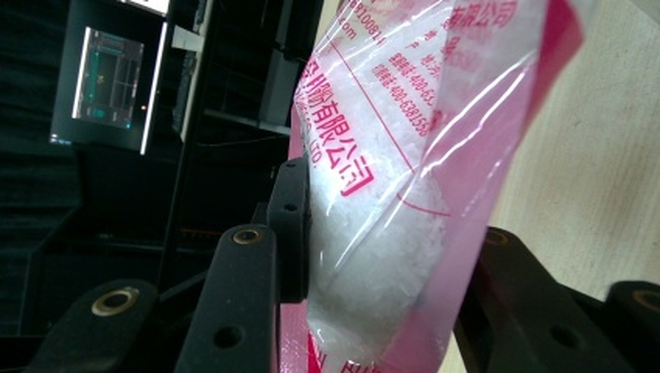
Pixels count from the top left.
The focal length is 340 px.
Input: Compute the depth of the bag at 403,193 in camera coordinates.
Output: around 7 centimetres
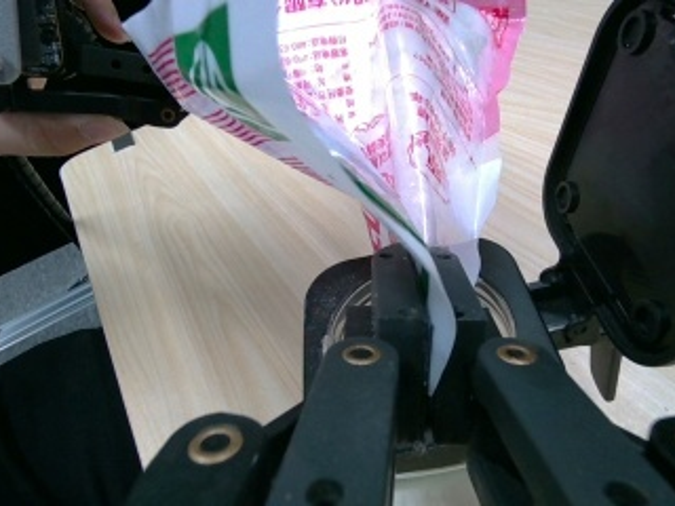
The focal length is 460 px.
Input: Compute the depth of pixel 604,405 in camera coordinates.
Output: around 19 centimetres
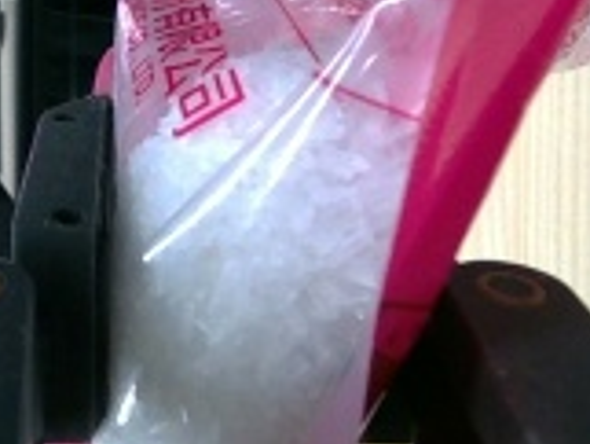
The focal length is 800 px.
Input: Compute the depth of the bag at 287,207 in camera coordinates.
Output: around 8 centimetres
